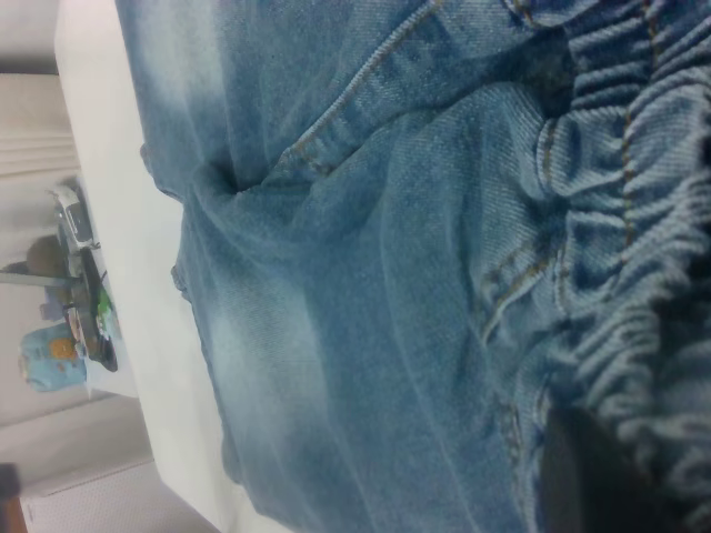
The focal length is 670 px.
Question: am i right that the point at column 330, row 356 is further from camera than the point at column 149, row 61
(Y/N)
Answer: N

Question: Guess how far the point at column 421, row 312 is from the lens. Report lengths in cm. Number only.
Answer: 21.8

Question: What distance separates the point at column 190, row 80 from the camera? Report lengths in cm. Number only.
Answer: 40.6

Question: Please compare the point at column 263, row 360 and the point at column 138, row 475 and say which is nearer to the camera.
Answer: point at column 263, row 360

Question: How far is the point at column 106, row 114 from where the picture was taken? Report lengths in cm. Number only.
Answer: 73.6

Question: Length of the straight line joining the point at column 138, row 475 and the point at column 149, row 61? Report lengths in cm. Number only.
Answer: 279.0

